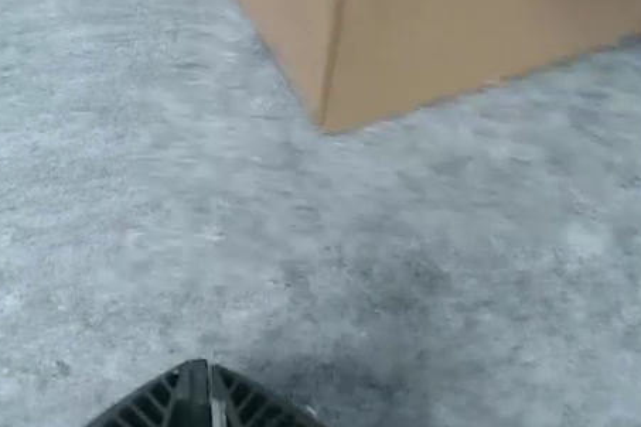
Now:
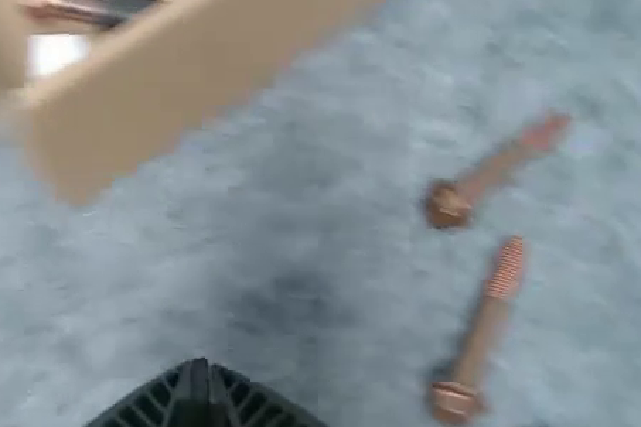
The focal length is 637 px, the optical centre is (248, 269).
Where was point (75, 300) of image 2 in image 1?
[308, 224]
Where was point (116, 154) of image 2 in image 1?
[397, 86]
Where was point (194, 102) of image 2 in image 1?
[494, 56]
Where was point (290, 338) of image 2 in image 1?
[550, 338]
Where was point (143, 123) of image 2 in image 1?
[441, 57]
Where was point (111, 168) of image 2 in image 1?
[383, 101]
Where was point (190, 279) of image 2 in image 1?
[440, 239]
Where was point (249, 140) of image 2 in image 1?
[533, 120]
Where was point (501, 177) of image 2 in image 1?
out of view
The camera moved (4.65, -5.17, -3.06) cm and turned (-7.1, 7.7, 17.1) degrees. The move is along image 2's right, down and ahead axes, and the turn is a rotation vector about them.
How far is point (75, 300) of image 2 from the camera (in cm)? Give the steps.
In image 1: (308, 224)
Lens distortion: small
With the camera's turn undone = (308, 224) rotated by (7.1, -7.7, -17.1) degrees = (196, 142)
Disparity in y = 142 - 300 = -158 px
Pixels from centre = 142 - 269 = -127 px
Depth = (focal length * move down - pixels from centre * move ahead) / disparity = (637 * (-5.17) - (-127) * (-3.06)) / (-158) = (-3293.29 - 388.62) / (-158) = -3681.91 / (-158) = 23.3 cm
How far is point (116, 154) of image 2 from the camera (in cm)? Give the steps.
In image 1: (397, 86)
Lens distortion: small
With the camera's turn undone = (397, 86) rotated by (7.1, -7.7, -17.1) degrees = (241, -23)
Disparity in y = -23 - 154 = -177 px
Pixels from centre = -23 - 269 = -292 px
Depth = (focal length * move down - pixels from centre * move ahead) / disparity = (637 * (-5.17) - (-292) * (-3.06)) / (-177) = (-3293.29 - 893.52) / (-177) = -4186.81 / (-177) = 23.7 cm
